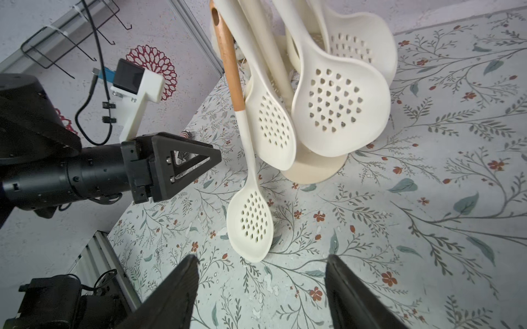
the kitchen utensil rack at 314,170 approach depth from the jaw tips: 23.2 cm.
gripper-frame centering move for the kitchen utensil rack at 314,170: 9.4 cm right and 7.6 cm down.
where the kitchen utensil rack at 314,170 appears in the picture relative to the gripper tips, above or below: Above.
